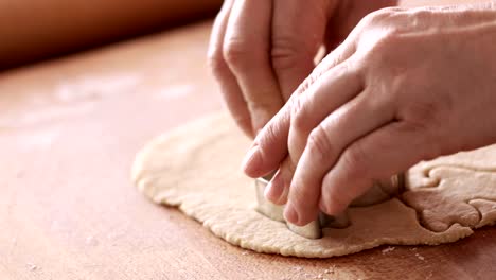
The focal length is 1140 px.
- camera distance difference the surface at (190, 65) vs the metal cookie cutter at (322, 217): 24.5 centimetres.
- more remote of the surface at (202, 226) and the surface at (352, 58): The surface at (202, 226).
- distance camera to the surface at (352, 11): 59.5 centimetres.
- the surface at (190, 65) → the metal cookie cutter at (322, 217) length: 27.1 centimetres.
